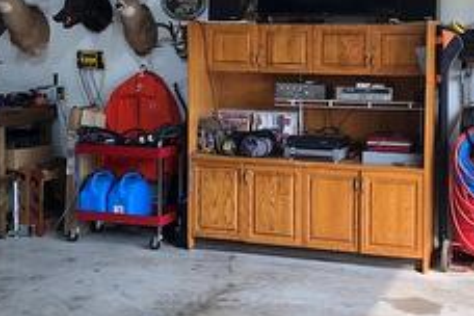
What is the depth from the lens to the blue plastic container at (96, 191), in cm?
648.0
